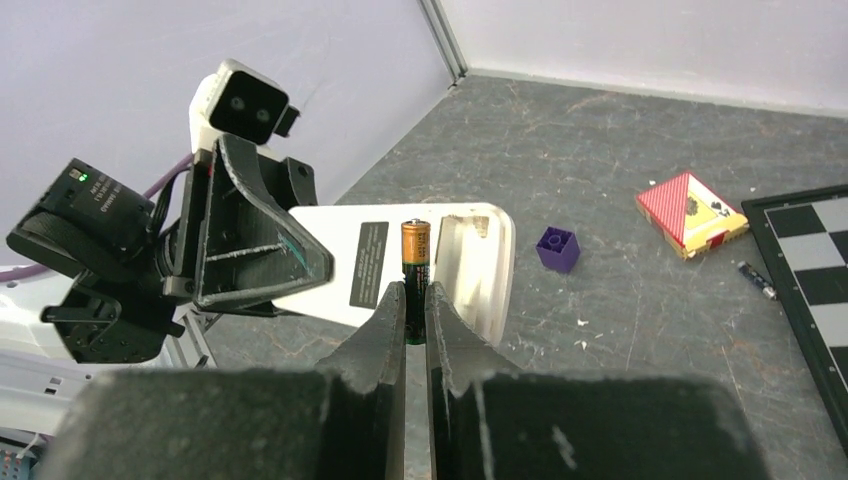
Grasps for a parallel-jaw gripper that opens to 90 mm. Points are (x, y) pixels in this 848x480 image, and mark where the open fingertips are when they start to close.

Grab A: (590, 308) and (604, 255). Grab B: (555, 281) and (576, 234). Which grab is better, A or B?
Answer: B

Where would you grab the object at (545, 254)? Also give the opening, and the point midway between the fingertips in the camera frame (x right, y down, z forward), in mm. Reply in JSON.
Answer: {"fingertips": [[525, 258], [597, 252]], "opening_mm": 81, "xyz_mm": [159, 16, 496]}

